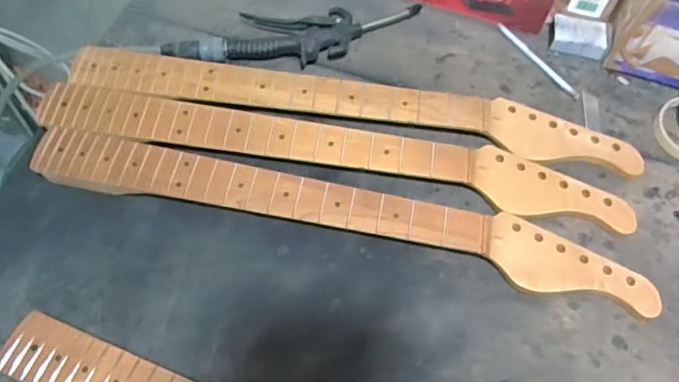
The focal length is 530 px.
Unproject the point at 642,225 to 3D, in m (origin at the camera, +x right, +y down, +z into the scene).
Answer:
(0.330, 0.037, 0.574)

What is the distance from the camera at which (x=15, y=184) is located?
567 millimetres

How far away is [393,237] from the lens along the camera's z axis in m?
0.535

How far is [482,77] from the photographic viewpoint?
0.653 meters

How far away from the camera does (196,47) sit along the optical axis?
2.066 ft

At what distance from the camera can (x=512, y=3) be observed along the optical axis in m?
0.651

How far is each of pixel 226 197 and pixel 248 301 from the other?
108 mm

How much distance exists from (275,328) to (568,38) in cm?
49.2

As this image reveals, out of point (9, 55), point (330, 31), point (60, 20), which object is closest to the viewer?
point (330, 31)

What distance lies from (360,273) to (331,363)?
0.304 feet

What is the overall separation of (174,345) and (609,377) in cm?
42.0

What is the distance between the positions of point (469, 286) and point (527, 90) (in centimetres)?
26.4

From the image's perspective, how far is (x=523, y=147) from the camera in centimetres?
59.3

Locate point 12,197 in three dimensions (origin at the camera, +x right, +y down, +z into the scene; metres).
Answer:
(-0.348, 0.007, 0.559)

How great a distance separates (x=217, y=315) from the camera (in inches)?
20.31

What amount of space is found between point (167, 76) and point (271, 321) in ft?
1.009

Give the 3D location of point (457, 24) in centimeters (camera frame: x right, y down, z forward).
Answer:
(15.4, -21.7, 68.5)

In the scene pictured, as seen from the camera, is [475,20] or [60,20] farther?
[60,20]

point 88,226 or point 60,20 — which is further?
point 60,20

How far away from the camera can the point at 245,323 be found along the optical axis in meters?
0.513

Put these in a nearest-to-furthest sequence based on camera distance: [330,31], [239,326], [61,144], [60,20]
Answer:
1. [239,326]
2. [61,144]
3. [330,31]
4. [60,20]

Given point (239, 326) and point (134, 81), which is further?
point (134, 81)

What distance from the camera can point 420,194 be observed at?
0.581 meters
